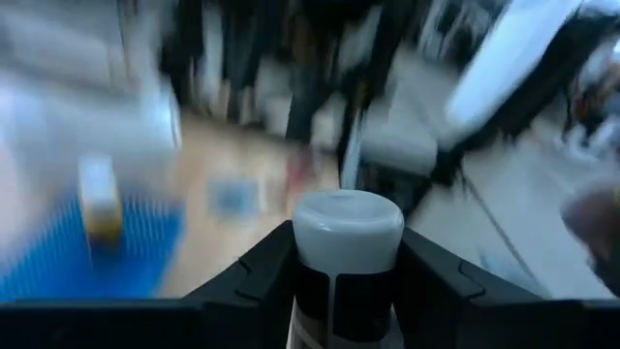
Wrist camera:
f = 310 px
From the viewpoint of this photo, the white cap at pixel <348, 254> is 81 mm away.
